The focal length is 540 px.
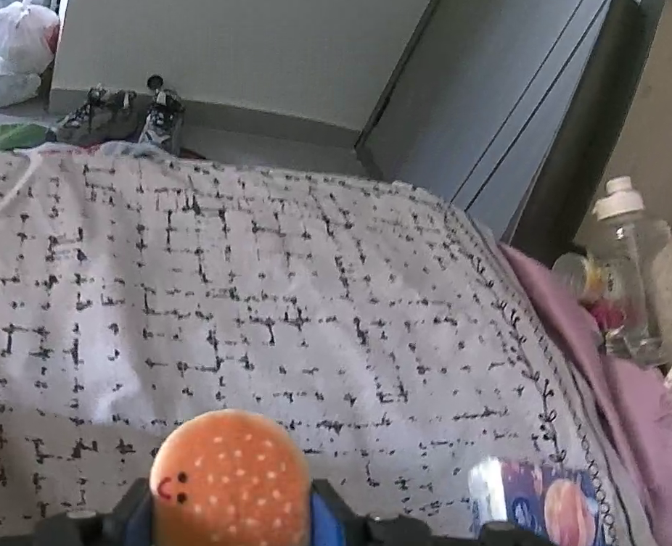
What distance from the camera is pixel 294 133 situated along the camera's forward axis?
1.547 meters

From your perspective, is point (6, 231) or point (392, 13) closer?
point (6, 231)

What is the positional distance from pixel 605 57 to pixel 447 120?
817mm

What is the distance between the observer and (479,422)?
1.209ft

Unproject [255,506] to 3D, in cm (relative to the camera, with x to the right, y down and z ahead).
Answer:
(-1.8, 5.5, 11.9)

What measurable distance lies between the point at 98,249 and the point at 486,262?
355 millimetres

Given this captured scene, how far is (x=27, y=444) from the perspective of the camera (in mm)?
224

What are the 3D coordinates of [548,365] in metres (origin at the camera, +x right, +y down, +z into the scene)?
(0.184, 0.071, 0.435)

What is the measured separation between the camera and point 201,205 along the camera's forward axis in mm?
407

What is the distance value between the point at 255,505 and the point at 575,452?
0.348 m

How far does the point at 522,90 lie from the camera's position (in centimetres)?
115.2

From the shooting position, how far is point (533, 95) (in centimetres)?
112.5

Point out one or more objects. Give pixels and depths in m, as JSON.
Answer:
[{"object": "patterned bedspread", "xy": [242, 286], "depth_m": 0.376}, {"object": "plush hamburger", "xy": [231, 511], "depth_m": 0.117}]

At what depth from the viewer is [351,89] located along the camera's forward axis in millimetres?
1543

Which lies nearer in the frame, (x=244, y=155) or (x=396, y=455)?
(x=396, y=455)

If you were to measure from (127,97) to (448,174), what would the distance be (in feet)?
2.663

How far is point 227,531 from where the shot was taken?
115mm

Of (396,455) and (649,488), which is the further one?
(649,488)
